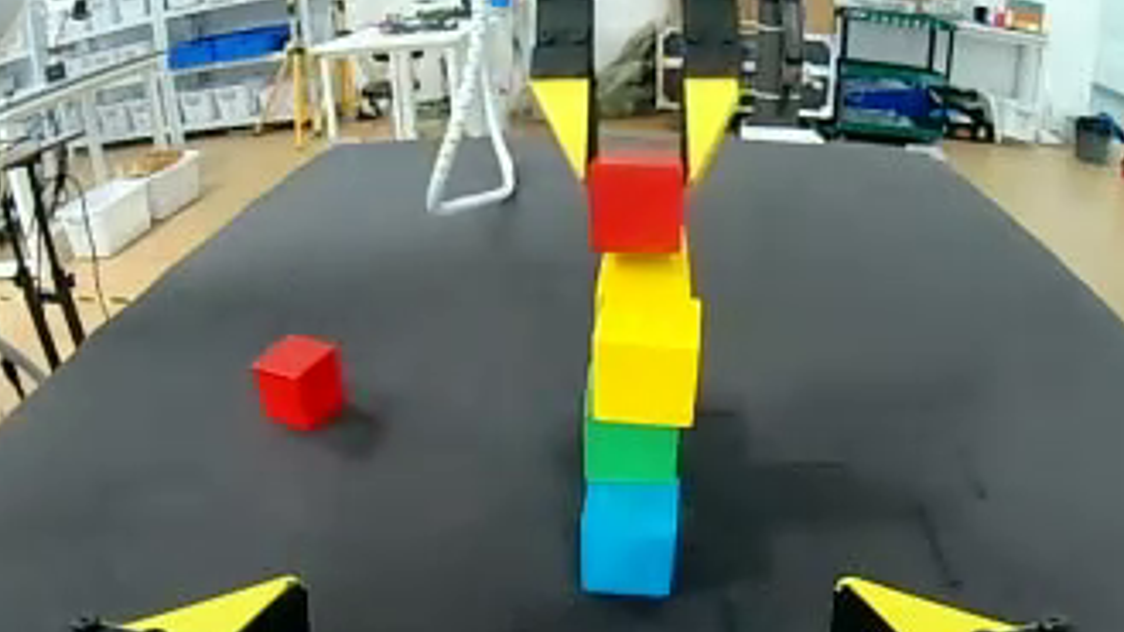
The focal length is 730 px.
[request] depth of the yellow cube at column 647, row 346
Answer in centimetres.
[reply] 20.3
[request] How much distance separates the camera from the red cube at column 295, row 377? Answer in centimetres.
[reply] 29.8
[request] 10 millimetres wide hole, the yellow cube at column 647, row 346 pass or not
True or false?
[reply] False.
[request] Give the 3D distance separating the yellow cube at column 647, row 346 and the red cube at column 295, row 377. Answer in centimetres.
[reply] 17.4
